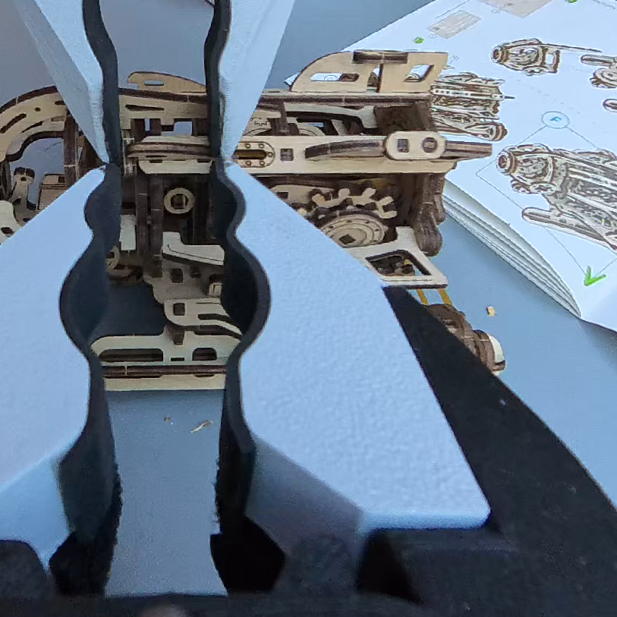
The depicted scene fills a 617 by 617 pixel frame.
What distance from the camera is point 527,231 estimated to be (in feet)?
0.803

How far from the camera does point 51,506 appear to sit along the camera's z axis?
2.70 inches

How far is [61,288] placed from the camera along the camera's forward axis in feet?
0.290

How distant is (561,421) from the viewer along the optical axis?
0.223 m

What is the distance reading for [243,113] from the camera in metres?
0.136

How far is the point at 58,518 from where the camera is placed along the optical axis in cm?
7.0

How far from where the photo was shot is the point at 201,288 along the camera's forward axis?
6.95 inches
